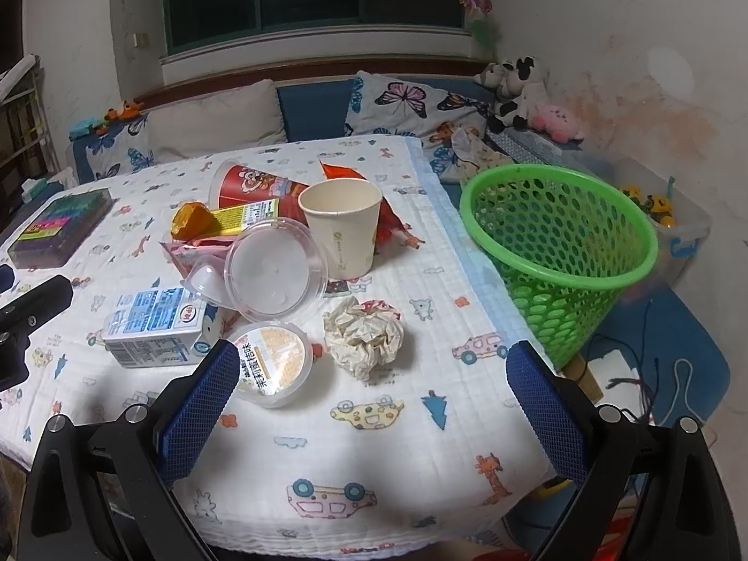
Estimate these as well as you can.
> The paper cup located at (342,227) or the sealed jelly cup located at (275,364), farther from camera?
paper cup
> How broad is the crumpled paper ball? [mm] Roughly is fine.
56
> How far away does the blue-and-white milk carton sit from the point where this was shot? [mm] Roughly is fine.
219
